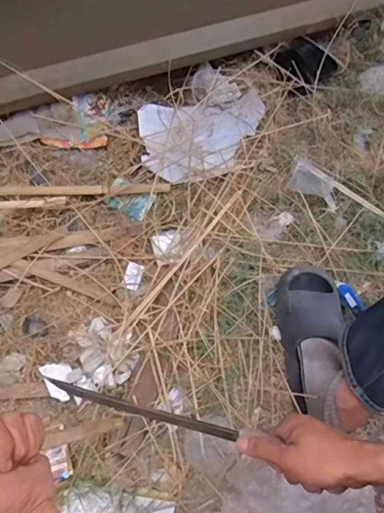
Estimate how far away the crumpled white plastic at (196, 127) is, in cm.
92.8
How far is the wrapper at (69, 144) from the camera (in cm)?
92.7
